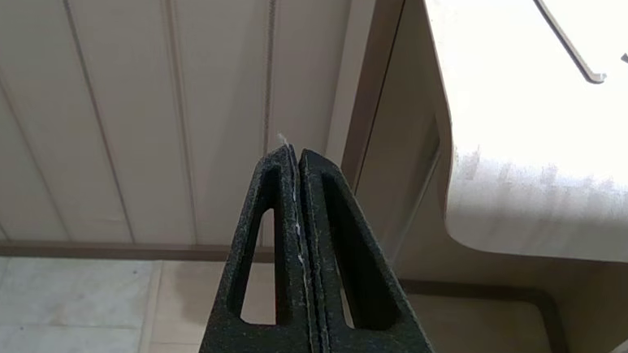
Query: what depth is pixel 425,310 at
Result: 1046 millimeters
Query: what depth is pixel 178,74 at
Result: 683 millimeters
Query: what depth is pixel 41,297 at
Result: 950 millimeters
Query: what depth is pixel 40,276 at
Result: 976 millimeters
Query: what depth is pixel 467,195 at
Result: 309 millimeters
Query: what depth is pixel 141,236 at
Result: 1010 millimeters
